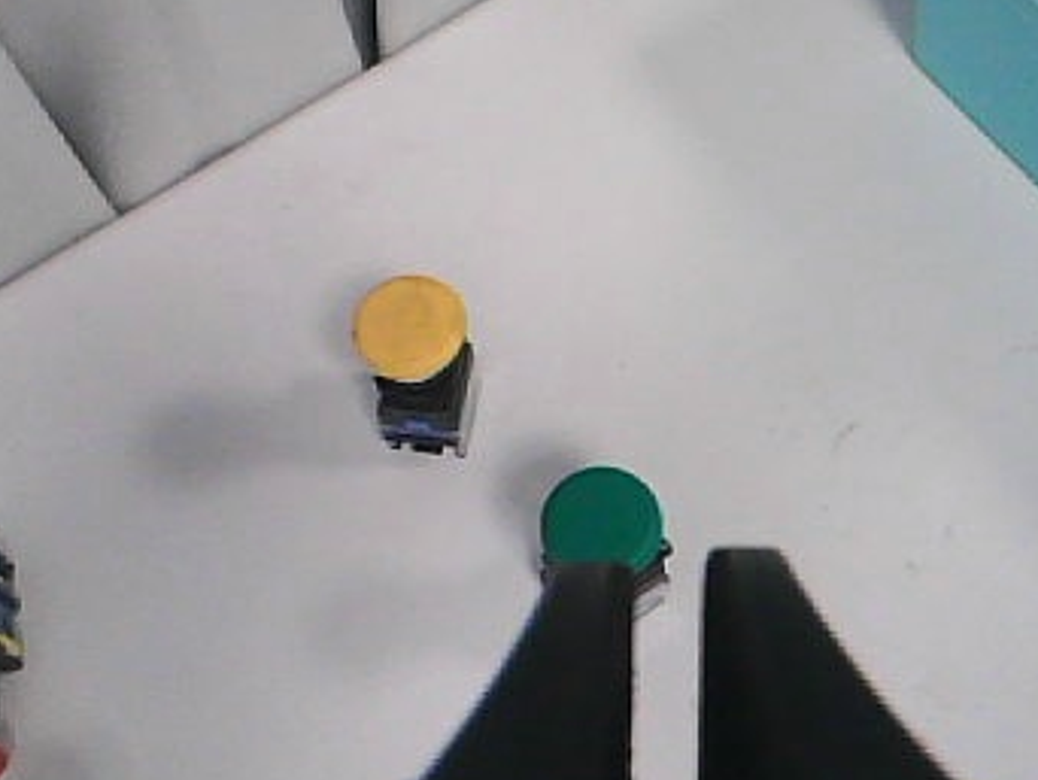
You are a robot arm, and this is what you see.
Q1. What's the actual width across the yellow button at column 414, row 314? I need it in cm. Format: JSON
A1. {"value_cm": 3.7}

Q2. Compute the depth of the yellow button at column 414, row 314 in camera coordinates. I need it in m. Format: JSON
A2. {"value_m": 0.495}

